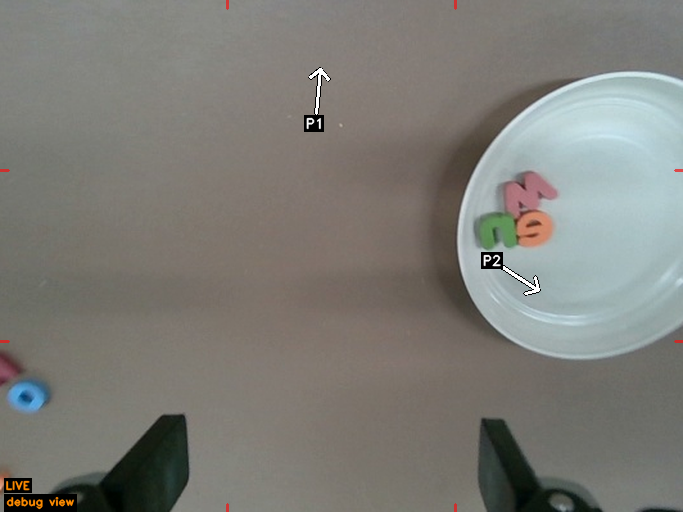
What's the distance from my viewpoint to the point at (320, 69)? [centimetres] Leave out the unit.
31.1
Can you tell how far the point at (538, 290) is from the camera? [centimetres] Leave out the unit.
35.6
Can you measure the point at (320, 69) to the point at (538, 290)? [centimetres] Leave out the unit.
21.7
